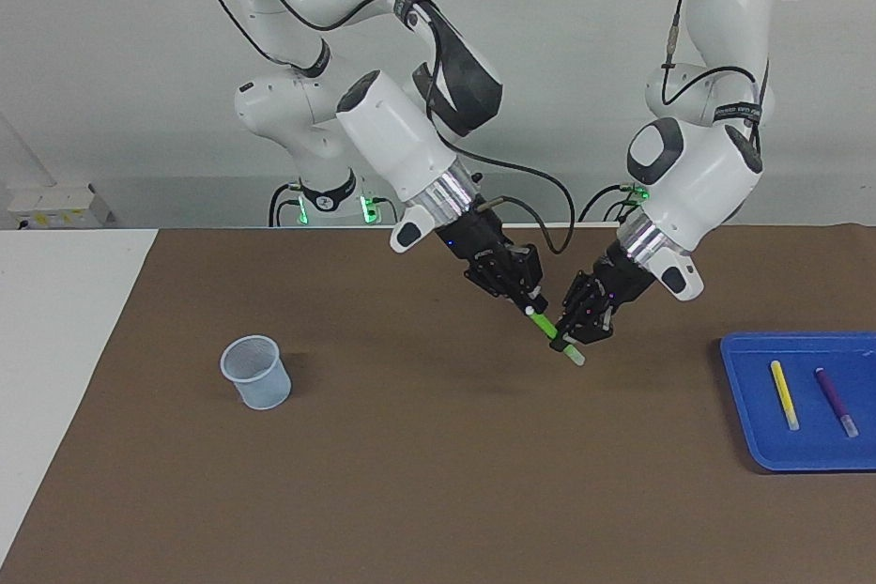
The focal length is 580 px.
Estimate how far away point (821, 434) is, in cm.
96.6
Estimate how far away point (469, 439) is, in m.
0.952
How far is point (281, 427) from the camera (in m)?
0.960
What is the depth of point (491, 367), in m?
1.037
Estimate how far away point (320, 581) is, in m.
0.822
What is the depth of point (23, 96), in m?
1.611
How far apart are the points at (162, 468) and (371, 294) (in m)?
0.459
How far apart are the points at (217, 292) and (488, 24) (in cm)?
98.2
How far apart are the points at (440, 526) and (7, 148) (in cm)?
186.1
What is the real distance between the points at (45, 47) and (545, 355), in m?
1.573
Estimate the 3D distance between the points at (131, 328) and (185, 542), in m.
0.449
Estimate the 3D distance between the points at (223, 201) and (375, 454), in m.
1.418
